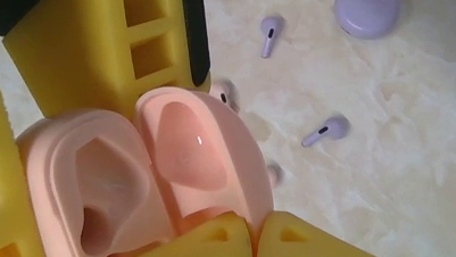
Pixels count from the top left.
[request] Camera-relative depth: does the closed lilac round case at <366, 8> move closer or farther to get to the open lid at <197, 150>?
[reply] closer
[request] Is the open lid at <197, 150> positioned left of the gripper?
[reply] Yes
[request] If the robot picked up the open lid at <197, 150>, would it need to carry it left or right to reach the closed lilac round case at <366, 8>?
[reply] right
